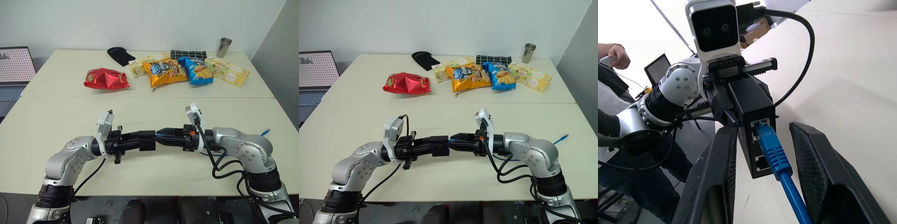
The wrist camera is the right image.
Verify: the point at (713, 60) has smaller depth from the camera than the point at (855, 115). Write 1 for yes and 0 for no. 1
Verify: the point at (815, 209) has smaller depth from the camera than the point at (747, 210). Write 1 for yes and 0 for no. 1
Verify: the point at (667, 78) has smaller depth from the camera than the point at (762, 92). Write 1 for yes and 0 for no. 0
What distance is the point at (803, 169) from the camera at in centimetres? Roughly 8.0 cm
